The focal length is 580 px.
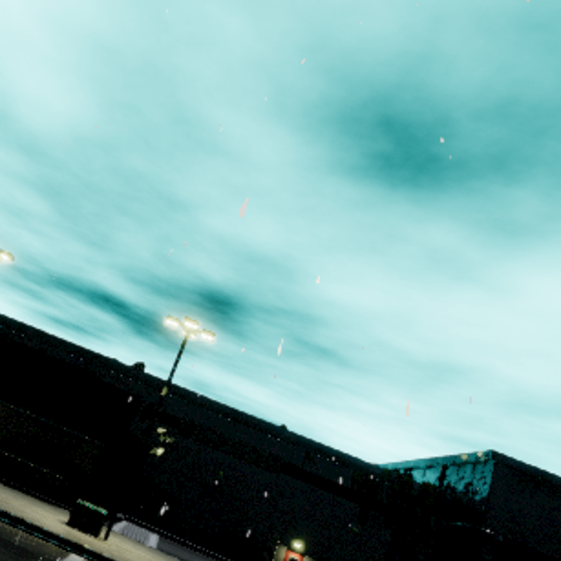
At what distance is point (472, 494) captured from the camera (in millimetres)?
56260

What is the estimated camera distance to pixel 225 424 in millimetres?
49846

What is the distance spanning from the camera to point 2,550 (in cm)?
1485

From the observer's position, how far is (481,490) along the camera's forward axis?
54711 millimetres

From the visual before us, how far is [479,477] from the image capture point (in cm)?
5582

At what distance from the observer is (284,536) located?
157 ft

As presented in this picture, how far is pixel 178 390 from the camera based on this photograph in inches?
1959
